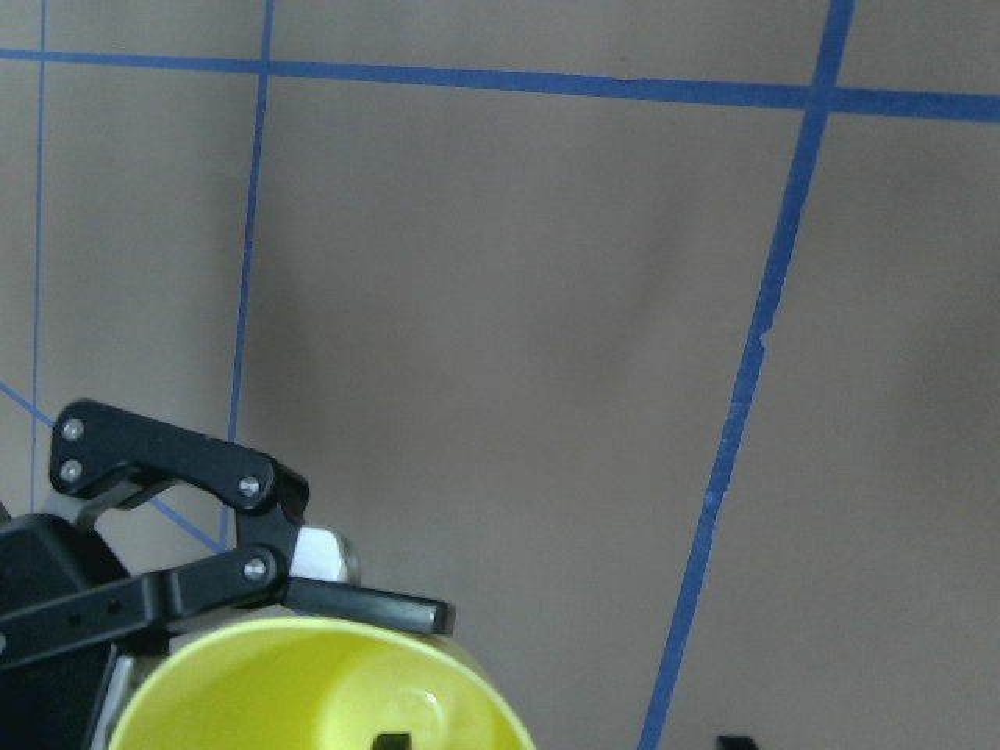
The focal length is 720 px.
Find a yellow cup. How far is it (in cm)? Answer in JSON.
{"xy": [303, 683], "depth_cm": 20.3}
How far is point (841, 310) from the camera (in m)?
0.311
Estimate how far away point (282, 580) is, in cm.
17.4
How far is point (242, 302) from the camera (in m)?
0.583
